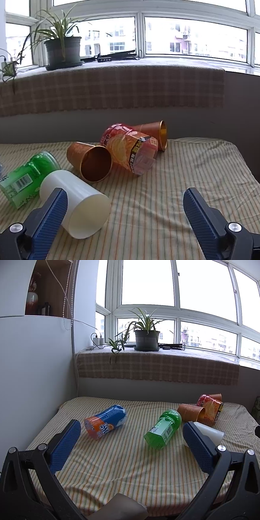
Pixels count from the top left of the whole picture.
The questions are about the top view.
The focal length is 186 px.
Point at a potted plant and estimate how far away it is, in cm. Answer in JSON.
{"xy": [63, 52], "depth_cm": 56.7}
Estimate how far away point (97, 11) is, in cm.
100.6
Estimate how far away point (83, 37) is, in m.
1.141
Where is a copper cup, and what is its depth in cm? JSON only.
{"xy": [90, 162], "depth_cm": 37.1}
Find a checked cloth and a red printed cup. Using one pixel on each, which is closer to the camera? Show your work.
Checked cloth: pixel (99, 88), depth ≈ 53.1 cm
Red printed cup: pixel (131, 148), depth ≈ 33.0 cm
Depths: 33.0 < 53.1
Closer to the camera: red printed cup
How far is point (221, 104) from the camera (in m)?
0.527
